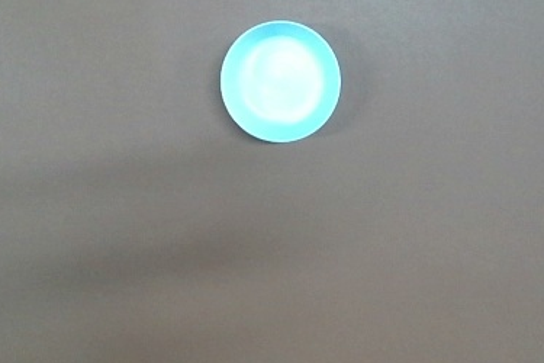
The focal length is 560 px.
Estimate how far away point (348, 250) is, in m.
0.643
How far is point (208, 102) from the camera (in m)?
0.607
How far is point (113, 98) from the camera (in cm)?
60.4
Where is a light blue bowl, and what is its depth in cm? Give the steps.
Pixel: (280, 70)
Opposite edges: (280, 21), (280, 141)
Size in pixels = 141 - 21 = 120 px
Physical size ~ 12.3 cm
Depth = focal length * physical size / size in pixels = 560 * 12.3 / 120 = 57.4 cm
